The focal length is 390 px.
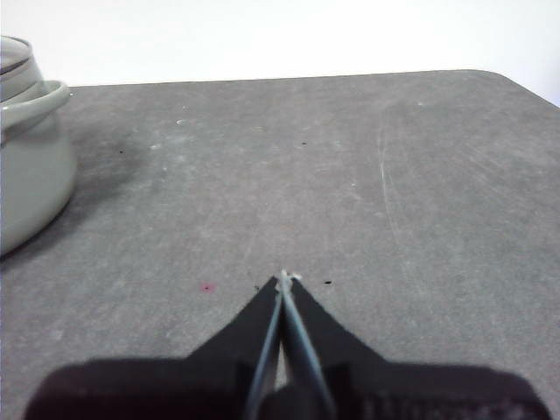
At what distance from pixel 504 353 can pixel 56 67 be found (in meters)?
0.768

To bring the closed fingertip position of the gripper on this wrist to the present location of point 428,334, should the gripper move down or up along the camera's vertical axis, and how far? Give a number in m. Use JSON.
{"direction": "down", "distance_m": 0.055}

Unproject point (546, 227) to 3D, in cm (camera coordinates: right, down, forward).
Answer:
(22.4, 1.6, 34.2)

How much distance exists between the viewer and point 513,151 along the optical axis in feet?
1.508

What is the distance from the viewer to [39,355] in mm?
248

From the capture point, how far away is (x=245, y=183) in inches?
16.48

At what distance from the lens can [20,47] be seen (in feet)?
1.073

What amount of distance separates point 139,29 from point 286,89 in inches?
10.24

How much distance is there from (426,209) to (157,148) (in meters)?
0.328

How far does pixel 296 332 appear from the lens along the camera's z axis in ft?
0.321

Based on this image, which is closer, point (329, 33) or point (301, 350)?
point (301, 350)

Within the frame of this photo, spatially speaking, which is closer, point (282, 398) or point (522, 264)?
point (282, 398)

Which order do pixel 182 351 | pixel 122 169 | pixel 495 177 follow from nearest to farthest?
pixel 182 351
pixel 495 177
pixel 122 169

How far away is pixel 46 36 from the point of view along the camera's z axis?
654mm

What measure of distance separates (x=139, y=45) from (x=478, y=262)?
62.4 cm

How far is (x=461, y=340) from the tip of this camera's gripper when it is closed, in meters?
0.170

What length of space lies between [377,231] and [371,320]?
99mm

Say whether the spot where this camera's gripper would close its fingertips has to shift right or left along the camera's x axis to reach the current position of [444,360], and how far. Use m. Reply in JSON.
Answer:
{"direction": "right", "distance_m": 0.095}

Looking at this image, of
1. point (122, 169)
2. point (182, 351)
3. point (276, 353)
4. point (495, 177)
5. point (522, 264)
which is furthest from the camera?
point (122, 169)

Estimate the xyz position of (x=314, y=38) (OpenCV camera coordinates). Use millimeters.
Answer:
(47, -291, 677)

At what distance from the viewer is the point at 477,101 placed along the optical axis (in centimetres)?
60.5

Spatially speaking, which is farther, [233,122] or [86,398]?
[233,122]

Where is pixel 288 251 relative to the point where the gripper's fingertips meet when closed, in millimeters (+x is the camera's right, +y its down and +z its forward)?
(1, 9, 190)

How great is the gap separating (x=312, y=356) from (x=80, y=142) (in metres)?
0.523

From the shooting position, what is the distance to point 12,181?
0.296 m

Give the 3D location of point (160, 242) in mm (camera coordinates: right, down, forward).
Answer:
(-108, 29, 338)

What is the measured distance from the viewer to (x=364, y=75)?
0.735m
